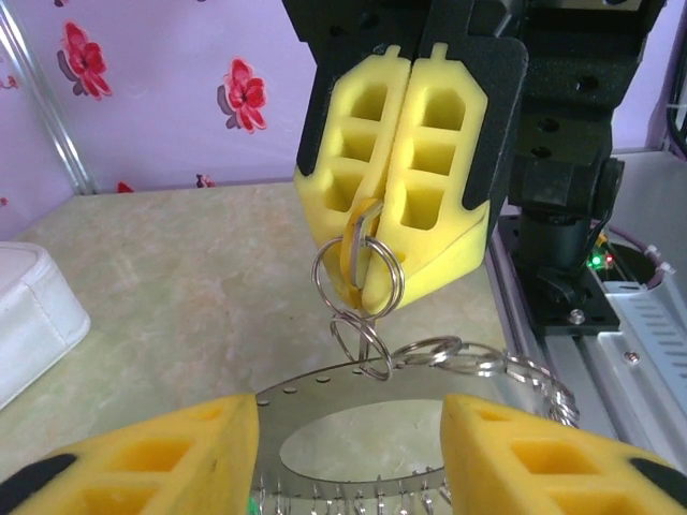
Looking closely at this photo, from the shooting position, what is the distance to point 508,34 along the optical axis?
9.9 centimetres

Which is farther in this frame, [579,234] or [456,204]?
[579,234]

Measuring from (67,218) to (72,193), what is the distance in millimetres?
128

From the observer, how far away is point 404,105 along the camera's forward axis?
104mm

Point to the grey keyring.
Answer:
(275,413)

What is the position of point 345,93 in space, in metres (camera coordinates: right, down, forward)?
(0.000, -0.043, 0.111)

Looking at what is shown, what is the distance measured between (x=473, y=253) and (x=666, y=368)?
306mm

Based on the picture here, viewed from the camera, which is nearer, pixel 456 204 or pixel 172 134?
pixel 456 204

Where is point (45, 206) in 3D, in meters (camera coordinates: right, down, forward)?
(-0.531, -0.090, 0.743)

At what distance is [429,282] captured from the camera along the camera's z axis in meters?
0.110

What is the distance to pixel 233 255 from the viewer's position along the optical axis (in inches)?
21.02

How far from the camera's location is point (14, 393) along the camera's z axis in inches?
14.43

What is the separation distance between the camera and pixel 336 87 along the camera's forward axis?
112 millimetres

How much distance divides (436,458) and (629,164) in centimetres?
55.6

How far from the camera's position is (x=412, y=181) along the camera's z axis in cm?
10.3

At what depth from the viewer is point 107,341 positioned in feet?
1.385

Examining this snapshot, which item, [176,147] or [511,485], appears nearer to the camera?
[511,485]

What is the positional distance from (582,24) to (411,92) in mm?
56

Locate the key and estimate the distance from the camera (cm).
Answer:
(361, 229), 10.4 cm
